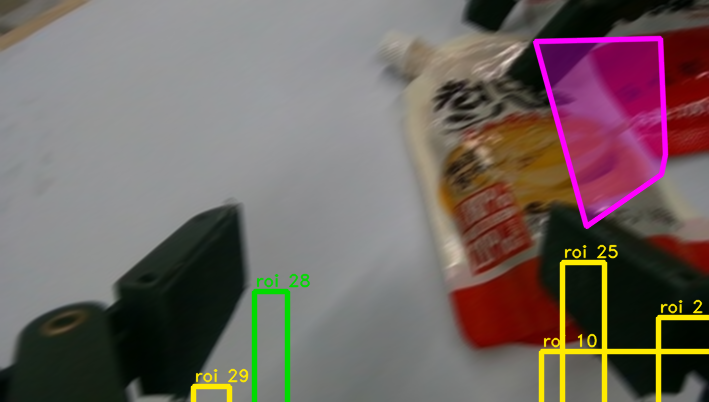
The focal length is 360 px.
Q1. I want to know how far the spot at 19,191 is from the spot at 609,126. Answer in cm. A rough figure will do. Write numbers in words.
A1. thirty-one centimetres

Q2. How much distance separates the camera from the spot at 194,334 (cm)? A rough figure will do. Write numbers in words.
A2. seven centimetres

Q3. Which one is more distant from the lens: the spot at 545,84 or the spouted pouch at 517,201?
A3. the spot at 545,84

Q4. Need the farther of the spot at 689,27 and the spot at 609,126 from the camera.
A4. the spot at 689,27

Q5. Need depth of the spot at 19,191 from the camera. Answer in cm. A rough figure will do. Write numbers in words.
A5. twenty-one centimetres

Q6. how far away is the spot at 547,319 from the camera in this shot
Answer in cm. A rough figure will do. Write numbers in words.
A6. twelve centimetres

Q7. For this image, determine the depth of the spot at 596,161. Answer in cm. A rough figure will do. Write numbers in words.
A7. thirteen centimetres

